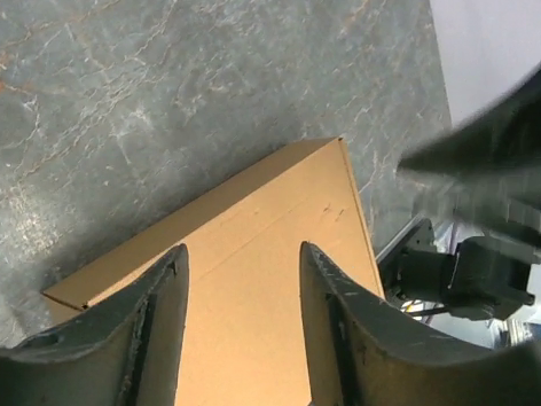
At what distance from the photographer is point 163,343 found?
0.101 metres

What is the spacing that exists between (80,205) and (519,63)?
0.644 metres

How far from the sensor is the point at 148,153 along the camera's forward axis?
0.327m

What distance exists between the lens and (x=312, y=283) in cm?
11.8

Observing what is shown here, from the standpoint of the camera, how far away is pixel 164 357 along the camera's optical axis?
0.103m

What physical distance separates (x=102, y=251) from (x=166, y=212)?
0.058 meters

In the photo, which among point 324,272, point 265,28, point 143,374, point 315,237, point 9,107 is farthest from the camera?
point 265,28

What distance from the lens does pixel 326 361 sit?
97 millimetres

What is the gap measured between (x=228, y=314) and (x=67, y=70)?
192 mm

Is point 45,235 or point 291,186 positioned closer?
point 45,235

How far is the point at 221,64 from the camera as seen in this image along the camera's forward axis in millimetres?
377

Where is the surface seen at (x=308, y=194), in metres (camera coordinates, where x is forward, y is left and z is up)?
(0.365, -0.030, 0.007)

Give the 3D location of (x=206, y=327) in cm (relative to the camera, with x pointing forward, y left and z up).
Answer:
(28.8, 4.1, -8.0)

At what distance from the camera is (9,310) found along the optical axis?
259 millimetres

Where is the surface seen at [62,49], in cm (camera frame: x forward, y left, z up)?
(27.9, 13.4, 9.8)

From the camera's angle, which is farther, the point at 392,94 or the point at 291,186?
the point at 392,94

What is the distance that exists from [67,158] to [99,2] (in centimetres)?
11.0

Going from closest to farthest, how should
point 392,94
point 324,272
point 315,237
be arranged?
point 324,272, point 315,237, point 392,94

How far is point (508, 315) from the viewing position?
1.588 ft

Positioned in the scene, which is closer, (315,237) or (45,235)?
(45,235)

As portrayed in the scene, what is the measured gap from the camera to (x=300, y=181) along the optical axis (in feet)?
1.172

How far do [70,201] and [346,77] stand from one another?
34.4 centimetres
